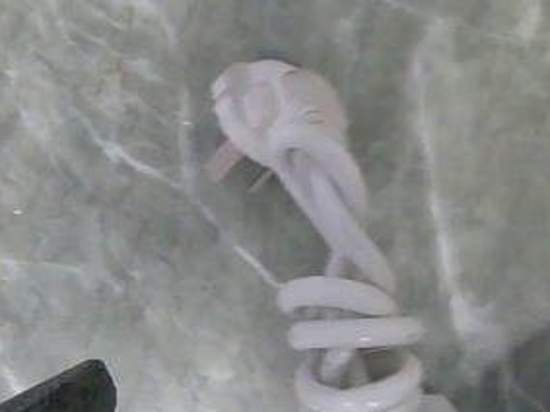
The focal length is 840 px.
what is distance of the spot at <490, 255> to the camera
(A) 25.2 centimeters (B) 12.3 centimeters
(A) 25.2 centimeters
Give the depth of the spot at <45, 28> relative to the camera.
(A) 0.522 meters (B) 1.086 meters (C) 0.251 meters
(C) 0.251 meters
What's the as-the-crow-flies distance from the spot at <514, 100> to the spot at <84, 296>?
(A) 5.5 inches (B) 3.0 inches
(A) 5.5 inches
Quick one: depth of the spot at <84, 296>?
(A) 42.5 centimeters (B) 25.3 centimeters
(B) 25.3 centimeters
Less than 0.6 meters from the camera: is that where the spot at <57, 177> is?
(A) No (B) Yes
(B) Yes
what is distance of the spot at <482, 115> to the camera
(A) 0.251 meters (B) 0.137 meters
(A) 0.251 meters
